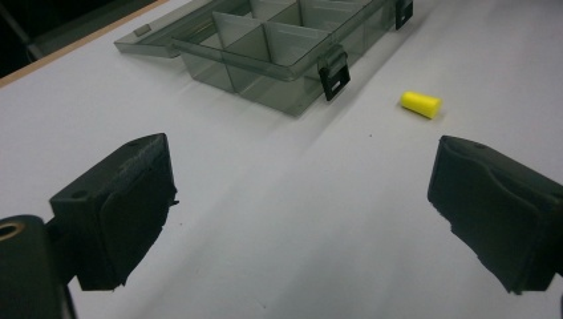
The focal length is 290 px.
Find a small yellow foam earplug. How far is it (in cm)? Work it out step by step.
Pixel: (425, 104)
Opposite edges: (402, 100), (439, 109)
Apparent size = √((439 - 402)² + (109 - 100)²) = 38 px
Actual size ≈ 2.3 cm
Depth = focal length · actual size / apparent size = 290 · 2.3 / 38 = 17.6 cm
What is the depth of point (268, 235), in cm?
15.0
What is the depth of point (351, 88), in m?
0.221
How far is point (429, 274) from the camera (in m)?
0.124
